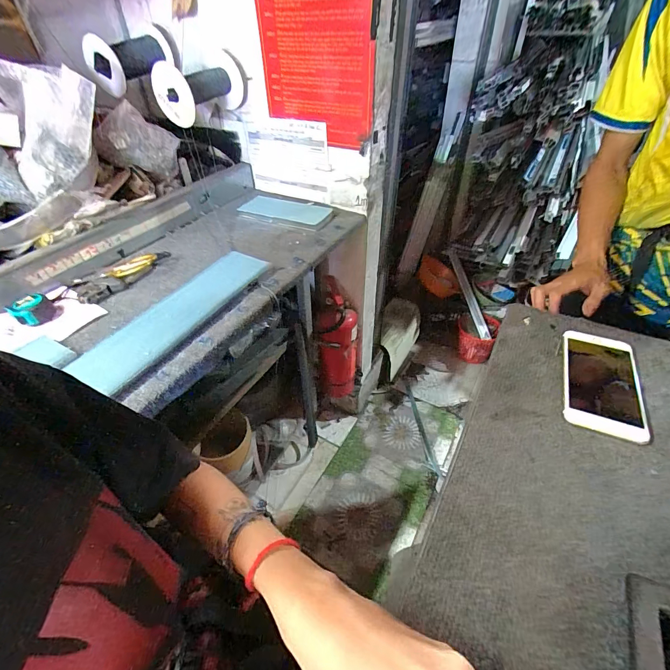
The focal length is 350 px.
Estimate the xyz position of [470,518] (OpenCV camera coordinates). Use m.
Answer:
(0.120, 0.162, 0.312)

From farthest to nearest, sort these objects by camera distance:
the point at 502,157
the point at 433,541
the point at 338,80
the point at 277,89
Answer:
the point at 502,157 → the point at 277,89 → the point at 338,80 → the point at 433,541

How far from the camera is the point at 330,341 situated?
118.9cm

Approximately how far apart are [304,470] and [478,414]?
1.135m

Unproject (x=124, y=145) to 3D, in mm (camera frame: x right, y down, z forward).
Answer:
(-519, -466, 871)

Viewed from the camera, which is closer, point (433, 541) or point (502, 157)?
point (433, 541)

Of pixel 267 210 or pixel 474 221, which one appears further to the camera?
pixel 474 221

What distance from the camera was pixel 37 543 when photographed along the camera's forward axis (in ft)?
0.608

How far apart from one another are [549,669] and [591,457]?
18.7 centimetres

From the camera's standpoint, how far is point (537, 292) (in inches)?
24.85

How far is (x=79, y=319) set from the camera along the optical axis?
703 mm

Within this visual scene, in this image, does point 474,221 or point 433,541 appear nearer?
point 433,541

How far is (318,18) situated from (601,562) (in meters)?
1.008

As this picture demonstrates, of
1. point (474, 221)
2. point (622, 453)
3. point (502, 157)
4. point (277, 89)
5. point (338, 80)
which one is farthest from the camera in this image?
point (474, 221)

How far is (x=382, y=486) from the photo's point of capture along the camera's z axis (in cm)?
133.9

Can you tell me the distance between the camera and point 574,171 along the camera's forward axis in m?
1.174

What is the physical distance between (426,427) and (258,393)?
2.333ft

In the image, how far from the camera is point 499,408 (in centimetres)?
39.4

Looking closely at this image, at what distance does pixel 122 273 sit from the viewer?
2.474ft

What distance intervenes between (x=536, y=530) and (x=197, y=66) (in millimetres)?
1260

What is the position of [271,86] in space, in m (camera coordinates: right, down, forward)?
(-0.168, -0.653, 0.930)

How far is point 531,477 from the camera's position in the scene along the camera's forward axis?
1.110ft

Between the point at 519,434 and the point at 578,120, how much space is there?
1.114 m
